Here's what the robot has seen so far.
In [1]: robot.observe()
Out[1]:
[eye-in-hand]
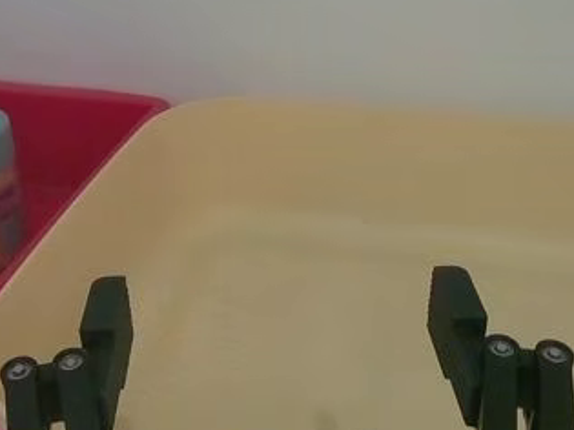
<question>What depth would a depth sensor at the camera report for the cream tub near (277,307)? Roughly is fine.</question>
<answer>37 centimetres</answer>
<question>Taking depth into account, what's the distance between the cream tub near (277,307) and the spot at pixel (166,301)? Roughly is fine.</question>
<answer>6 centimetres</answer>
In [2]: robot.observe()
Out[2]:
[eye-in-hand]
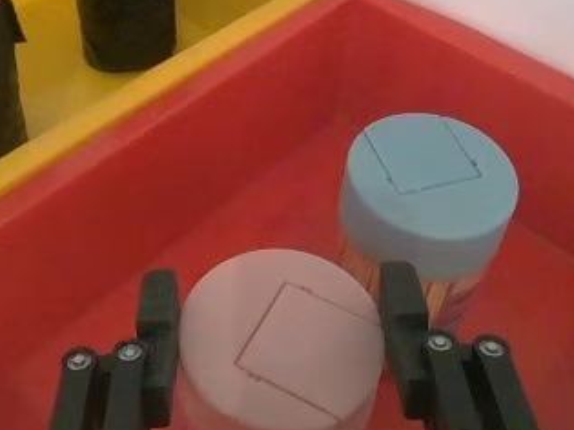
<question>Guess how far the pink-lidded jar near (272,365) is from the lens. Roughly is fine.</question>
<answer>16 centimetres</answer>
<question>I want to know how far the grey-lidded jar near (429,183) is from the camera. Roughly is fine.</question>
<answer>20 centimetres</answer>
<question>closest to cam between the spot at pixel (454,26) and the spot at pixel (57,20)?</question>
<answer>The spot at pixel (454,26)</answer>
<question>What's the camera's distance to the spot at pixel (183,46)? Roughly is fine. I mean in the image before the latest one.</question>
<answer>40 centimetres</answer>
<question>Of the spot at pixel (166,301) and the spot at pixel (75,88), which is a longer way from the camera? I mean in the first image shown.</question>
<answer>The spot at pixel (75,88)</answer>
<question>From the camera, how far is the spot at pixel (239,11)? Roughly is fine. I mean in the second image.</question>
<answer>33 centimetres</answer>
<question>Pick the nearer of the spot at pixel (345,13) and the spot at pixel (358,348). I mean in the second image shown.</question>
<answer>The spot at pixel (358,348)</answer>
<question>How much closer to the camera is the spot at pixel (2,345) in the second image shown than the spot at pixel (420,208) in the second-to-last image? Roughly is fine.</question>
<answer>16 centimetres</answer>
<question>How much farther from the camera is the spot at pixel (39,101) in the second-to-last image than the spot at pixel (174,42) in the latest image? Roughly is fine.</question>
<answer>8 centimetres</answer>
